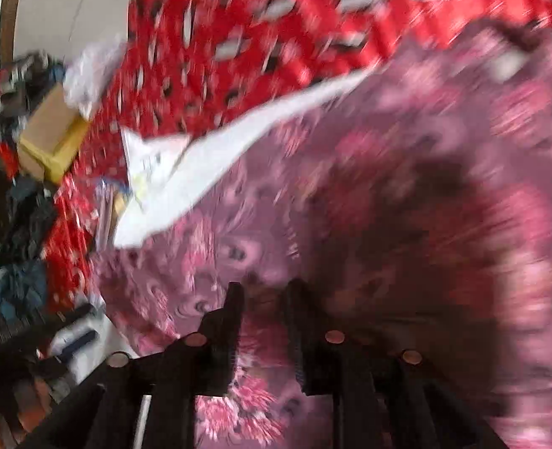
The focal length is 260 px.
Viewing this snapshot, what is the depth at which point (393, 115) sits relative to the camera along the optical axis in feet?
0.416

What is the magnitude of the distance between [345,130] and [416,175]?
56mm

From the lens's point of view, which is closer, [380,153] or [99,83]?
[380,153]

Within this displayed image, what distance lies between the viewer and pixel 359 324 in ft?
0.318

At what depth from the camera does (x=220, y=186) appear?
21.6 cm

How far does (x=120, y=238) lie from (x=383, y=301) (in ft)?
1.496

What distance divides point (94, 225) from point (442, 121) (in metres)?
0.804

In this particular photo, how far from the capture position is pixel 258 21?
21.5 centimetres

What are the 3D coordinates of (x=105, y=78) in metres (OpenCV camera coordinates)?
(-0.326, -0.286, 0.363)

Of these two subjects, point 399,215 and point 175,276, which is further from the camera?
point 175,276

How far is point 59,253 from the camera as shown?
22.38 inches

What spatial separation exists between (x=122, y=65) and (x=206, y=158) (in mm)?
228

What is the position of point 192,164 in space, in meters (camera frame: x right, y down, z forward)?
(-0.120, -0.088, 0.356)

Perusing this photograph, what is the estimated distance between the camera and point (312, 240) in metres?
0.131

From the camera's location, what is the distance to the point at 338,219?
0.125 metres

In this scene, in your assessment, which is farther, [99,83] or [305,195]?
[99,83]

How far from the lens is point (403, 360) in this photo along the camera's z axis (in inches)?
2.66
